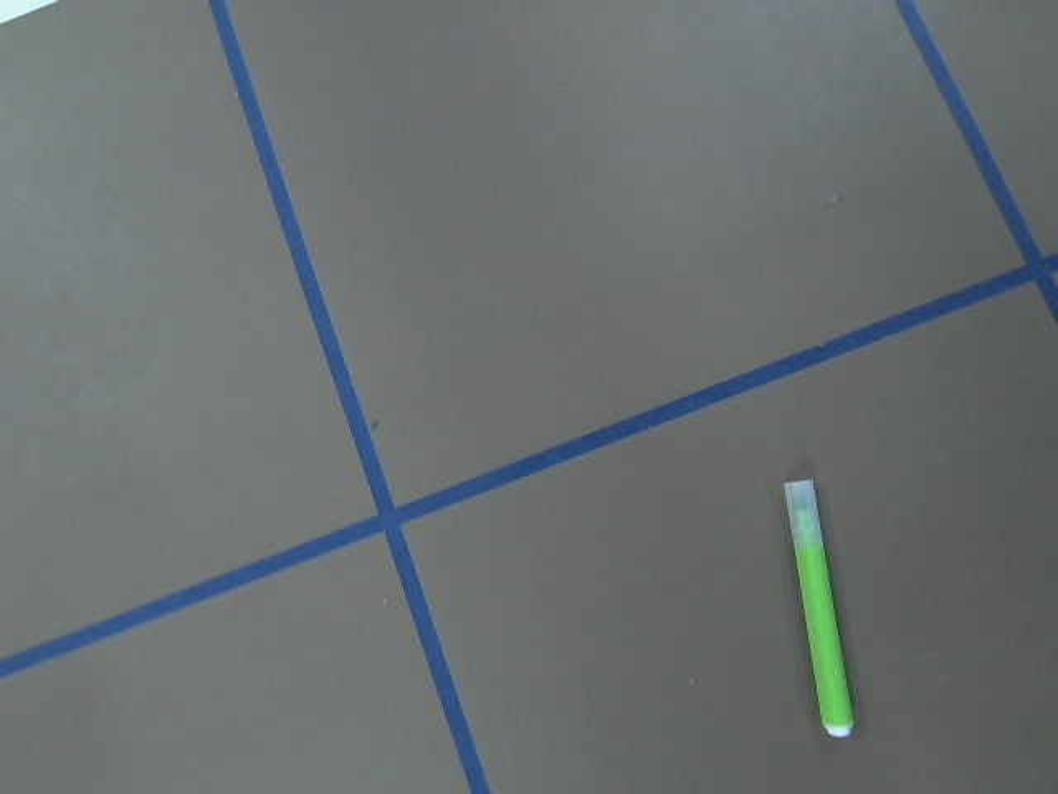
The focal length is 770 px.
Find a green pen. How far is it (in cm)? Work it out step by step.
Location: (824, 644)
Edges: (797, 482), (839, 737)
Size in the image = √((839 − 797)² + (737 − 482)²) = 258 px
Actual size ≈ 13.4 cm
Depth = focal length × actual size / size in the image = 770 × 13.4 / 258 = 40.0 cm
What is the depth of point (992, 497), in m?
0.427
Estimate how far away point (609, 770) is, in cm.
42.0
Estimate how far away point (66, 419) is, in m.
0.468
